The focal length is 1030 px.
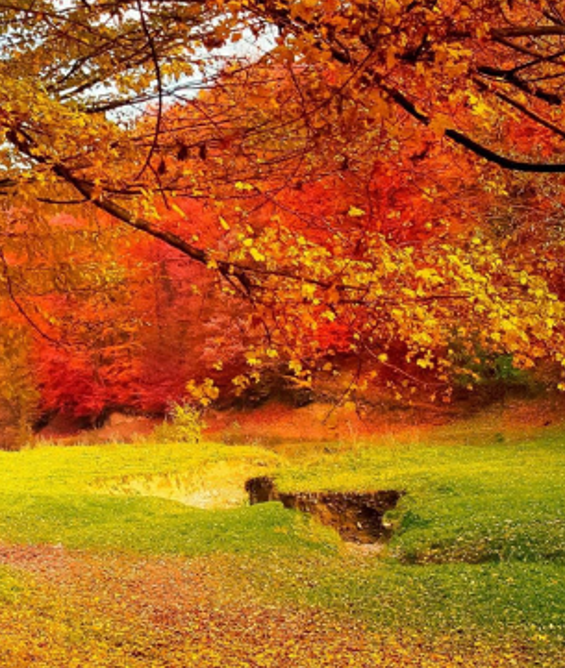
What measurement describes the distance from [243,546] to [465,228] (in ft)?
21.1

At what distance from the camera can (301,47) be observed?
322cm

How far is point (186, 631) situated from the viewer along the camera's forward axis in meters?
9.52

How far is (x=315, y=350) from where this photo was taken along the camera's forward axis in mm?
5819

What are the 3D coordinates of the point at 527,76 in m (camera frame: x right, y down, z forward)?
(0.95, -1.00, 3.94)

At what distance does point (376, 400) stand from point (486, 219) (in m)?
17.3

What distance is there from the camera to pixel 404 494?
16626 mm

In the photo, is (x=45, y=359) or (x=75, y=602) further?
(x=45, y=359)

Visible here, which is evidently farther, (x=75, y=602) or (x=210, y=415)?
(x=210, y=415)

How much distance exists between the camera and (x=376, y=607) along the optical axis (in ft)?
33.3

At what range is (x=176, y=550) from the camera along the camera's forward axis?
514 inches

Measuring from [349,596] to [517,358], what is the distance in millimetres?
5803

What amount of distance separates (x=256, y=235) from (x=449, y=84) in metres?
2.75

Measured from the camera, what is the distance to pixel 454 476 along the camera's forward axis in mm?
17868

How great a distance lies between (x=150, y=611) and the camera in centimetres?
1024

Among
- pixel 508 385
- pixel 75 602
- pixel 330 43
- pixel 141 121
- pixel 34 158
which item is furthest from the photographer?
pixel 508 385

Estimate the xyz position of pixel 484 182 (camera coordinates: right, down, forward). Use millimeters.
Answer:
(1430, -1077, 7233)

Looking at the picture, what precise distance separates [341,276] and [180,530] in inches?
366

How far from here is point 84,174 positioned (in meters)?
5.62

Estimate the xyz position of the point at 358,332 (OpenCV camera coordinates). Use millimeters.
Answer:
(411, -11, 5550)

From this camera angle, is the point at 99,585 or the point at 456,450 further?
the point at 456,450

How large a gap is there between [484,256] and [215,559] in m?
7.30

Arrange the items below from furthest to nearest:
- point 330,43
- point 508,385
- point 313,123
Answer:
point 508,385 > point 313,123 > point 330,43
